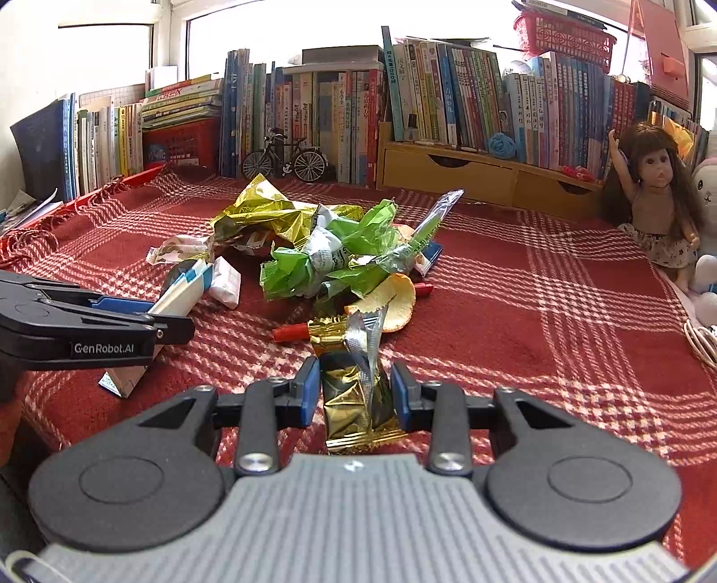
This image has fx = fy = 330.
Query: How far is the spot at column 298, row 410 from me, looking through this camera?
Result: Along the camera's viewing axis, the spot at column 298, row 410 is 9.1 cm out.
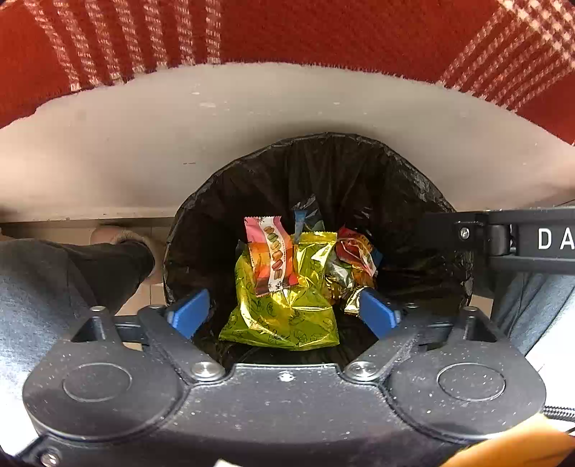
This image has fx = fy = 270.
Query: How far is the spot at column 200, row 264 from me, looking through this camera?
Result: Along the camera's viewing axis, the spot at column 200, row 264 is 25.1 cm out.
